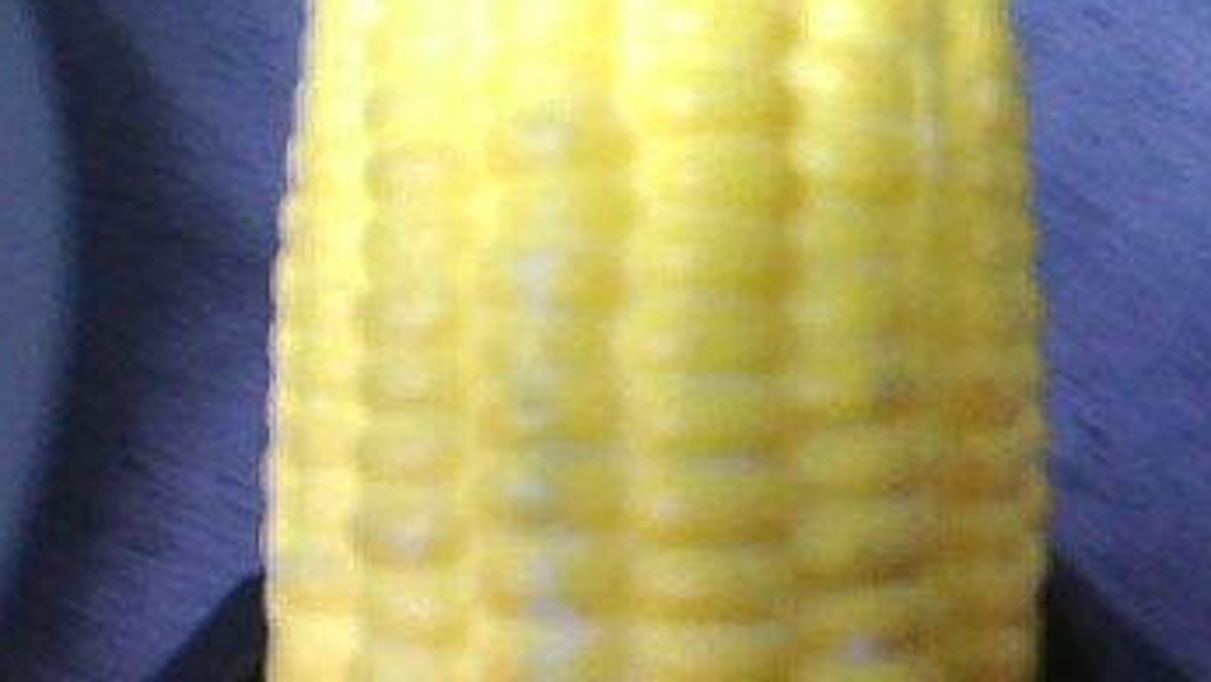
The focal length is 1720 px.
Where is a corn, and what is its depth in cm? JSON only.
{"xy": [656, 515], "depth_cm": 7.8}
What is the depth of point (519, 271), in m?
0.081
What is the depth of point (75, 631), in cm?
25.9
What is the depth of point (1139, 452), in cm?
25.7
